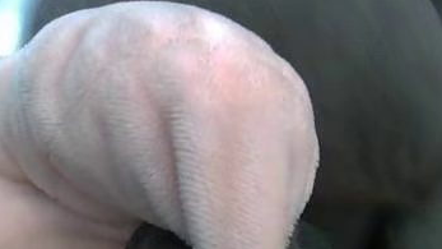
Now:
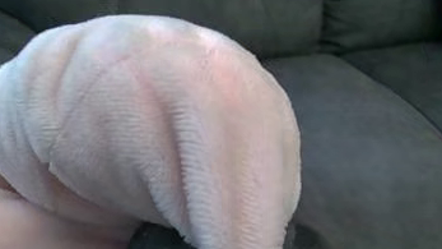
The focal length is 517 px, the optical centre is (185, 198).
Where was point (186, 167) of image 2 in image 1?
moved
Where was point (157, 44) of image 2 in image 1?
moved
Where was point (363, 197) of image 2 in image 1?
out of view
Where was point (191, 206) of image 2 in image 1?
moved
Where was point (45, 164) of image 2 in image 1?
moved
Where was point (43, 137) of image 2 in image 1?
moved
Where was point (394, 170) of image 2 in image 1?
out of view
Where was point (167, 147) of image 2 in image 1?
moved
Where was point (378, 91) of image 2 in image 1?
out of view
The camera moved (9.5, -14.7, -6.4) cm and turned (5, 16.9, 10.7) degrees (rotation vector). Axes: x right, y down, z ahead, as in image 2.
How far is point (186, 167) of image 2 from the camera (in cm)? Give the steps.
Match in image 1: it moved, so can't triangulate
Estimated depth ~ 7.1 cm
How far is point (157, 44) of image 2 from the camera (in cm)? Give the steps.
Match in image 1: it moved, so can't triangulate
Estimated depth ~ 8.1 cm
